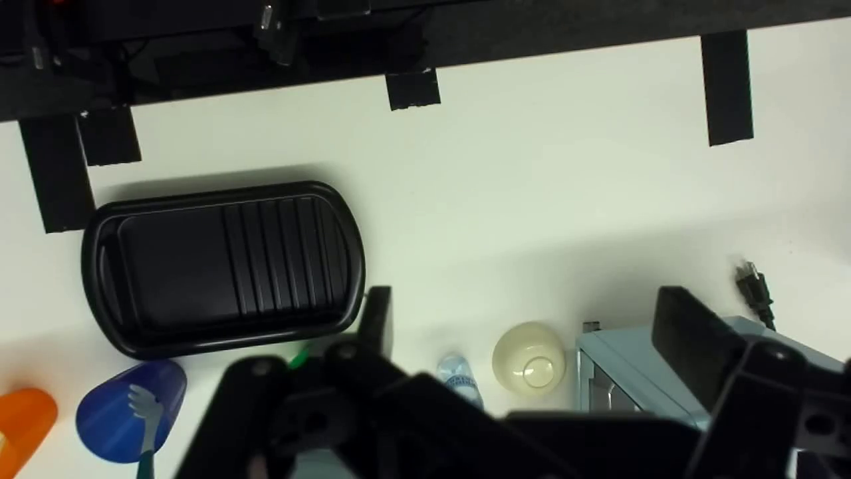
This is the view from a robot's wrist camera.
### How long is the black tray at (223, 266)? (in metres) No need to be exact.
0.26

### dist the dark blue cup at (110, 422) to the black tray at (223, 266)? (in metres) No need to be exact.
0.17

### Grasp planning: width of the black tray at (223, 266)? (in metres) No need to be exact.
0.15

